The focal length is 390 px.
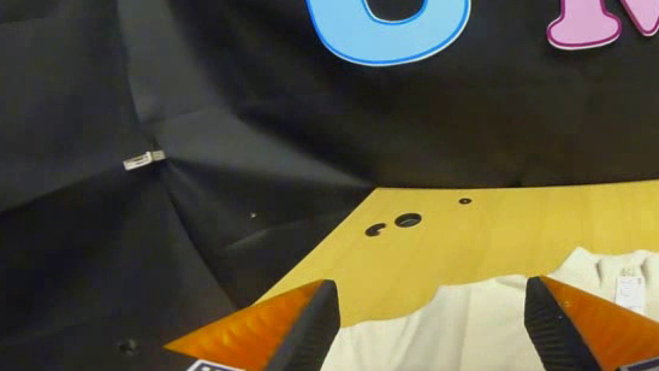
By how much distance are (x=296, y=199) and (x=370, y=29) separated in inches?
19.81

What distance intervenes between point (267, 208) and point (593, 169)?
0.72m

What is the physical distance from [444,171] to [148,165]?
66.4cm

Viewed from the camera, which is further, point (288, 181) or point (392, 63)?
point (288, 181)

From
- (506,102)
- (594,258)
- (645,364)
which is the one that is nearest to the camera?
(645,364)

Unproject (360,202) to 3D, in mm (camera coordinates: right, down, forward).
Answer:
(73, 48, 935)

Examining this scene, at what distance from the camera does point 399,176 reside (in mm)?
805

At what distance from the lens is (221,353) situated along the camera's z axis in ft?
0.35

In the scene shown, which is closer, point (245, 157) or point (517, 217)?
point (517, 217)

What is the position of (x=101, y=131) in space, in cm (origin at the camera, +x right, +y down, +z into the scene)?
(-51.8, -10.0, 74.8)

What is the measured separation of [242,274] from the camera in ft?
3.17

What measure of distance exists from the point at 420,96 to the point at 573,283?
0.43 metres

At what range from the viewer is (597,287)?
39.0 centimetres

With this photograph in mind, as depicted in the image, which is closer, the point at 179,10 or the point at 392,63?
the point at 392,63

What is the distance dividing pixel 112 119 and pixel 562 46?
900 millimetres

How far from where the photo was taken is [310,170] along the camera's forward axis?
908mm

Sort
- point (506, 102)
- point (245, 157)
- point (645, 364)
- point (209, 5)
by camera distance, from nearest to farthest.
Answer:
point (645, 364), point (506, 102), point (209, 5), point (245, 157)

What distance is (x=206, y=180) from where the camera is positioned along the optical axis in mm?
893

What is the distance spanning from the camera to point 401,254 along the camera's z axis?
0.64 meters

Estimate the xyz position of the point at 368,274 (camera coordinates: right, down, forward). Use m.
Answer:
(0.057, 0.164, 0.613)

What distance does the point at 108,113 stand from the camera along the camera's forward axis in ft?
2.49

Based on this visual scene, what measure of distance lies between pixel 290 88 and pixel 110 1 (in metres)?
0.53

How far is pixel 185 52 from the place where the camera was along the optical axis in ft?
2.63
